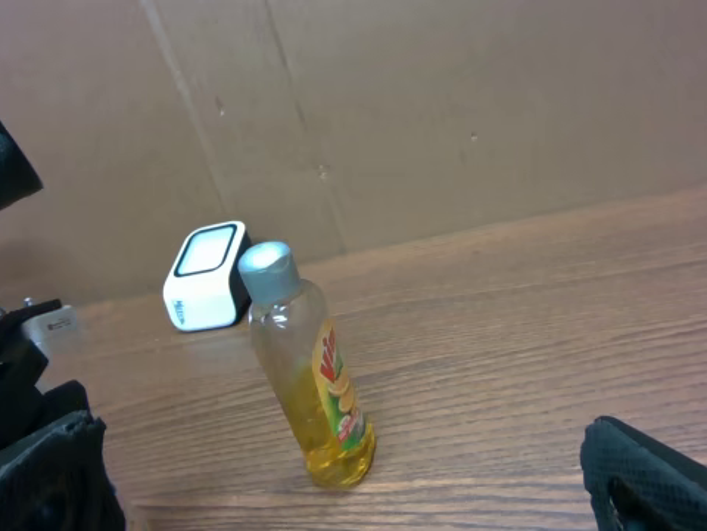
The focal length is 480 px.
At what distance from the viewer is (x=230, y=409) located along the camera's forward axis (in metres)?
0.42

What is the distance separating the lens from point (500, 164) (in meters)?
0.58

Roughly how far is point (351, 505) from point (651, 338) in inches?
9.84

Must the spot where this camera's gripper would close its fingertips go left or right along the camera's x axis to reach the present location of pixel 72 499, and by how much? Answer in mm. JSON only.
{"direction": "left", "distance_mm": 49}

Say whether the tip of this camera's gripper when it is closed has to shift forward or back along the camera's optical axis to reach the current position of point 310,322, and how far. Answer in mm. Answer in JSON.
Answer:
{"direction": "forward", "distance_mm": 181}

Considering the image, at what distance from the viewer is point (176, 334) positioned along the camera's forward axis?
58.4 centimetres

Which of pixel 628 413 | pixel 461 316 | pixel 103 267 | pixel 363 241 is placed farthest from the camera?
pixel 103 267

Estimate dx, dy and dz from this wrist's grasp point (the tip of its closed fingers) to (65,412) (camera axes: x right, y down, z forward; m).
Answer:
(-0.125, 0.029, 0.112)

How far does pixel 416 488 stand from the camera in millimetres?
297

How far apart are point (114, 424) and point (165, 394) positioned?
51 millimetres

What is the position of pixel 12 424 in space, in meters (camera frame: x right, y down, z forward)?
(-0.132, 0.061, 0.184)

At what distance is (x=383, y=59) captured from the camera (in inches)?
21.42

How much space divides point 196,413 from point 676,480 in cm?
42.2

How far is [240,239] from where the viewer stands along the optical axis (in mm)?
583

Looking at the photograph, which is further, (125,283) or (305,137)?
(125,283)

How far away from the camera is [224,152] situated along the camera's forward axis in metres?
0.62

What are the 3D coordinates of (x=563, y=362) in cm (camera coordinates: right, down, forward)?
(15.9, 7.3, 35.9)

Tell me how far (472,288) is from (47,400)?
1.246 ft

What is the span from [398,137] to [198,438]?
0.40m

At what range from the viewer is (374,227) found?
63.8 cm

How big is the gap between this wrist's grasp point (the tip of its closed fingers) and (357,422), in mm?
224

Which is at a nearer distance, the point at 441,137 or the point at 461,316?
the point at 461,316

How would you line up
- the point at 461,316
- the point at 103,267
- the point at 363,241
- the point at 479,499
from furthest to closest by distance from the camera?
the point at 103,267
the point at 363,241
the point at 461,316
the point at 479,499

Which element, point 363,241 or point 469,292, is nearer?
point 469,292

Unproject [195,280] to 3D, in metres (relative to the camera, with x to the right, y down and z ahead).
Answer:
(-0.183, 0.018, 0.553)

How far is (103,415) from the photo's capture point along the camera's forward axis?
0.47 metres

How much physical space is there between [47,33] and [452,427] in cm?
65.4
